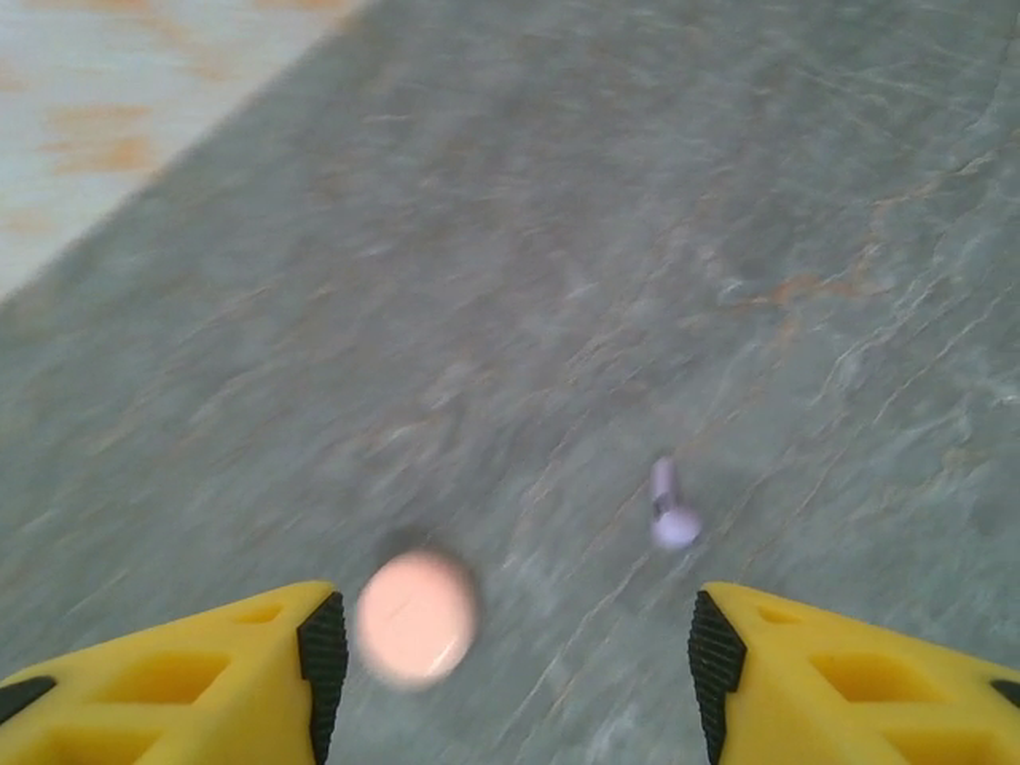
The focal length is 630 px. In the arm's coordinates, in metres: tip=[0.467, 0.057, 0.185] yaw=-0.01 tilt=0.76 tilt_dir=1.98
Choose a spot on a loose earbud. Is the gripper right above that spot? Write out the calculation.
Loose earbud: at (673, 510)
Spot straight below the gripper: (665, 555)
Offset right in the image ≈ 0.004 m
Offset up in the image ≈ 0.017 m
Image right, in the arm's axes = (cos(yaw), sin(yaw)) = (cos(-0.01), sin(-0.01)) = (1.000, -0.010)
Image up, in the arm's axes = (-sin(yaw), cos(yaw)) = (0.010, 1.000)
Move = offset right · image right + offset up · image up = 0.004 · (1.000, -0.010) + 0.017 · (0.010, 1.000) = (0.004, 0.017) m
Target = tip + move = (0.467, 0.057) + (0.004, 0.017) = (0.471, 0.074) m
Distance to move = √(0.004² + 0.017²) = 0.017 m
Lined up (within 0.02 m)? 0.017 < 0.02, so yes
